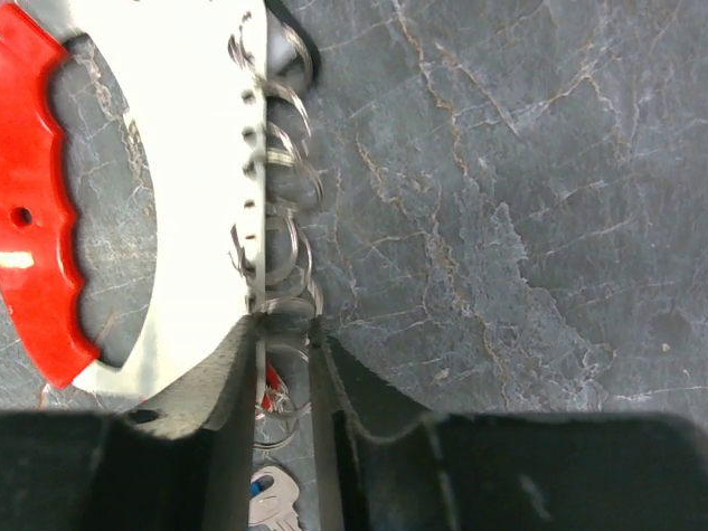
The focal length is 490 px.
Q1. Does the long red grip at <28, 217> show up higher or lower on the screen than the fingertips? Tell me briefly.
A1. In the picture, the long red grip at <28, 217> appears higher than the fingertips.

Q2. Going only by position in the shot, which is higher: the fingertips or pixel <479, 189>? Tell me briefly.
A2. Pixel <479, 189> is higher in the shot.

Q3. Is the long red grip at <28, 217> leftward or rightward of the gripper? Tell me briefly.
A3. In this image, the long red grip at <28, 217> sits on the gripper's left.

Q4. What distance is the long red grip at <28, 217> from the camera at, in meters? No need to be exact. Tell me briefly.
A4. Along the camera's viewing axis, the long red grip at <28, 217> is 0.15m out.

